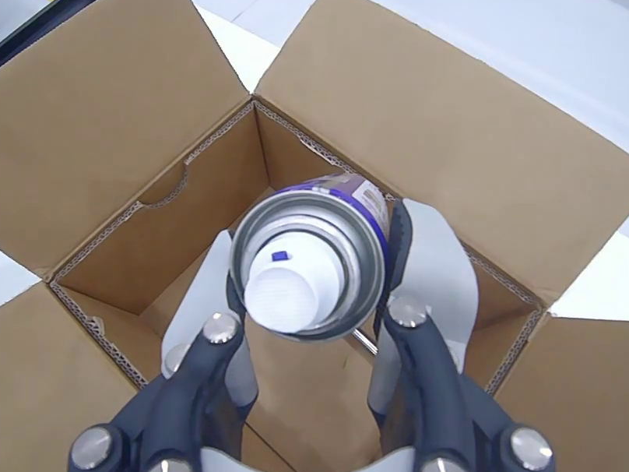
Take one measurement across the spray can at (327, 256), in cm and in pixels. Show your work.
Actual size ≈ 4.2 cm
Endpoints: (232, 248), (385, 261)
Apparent size = √((385 − 232)² + (261 − 248)²) = 154 px
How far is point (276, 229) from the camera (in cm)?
9.9
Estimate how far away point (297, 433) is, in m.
0.369
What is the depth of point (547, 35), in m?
1.440
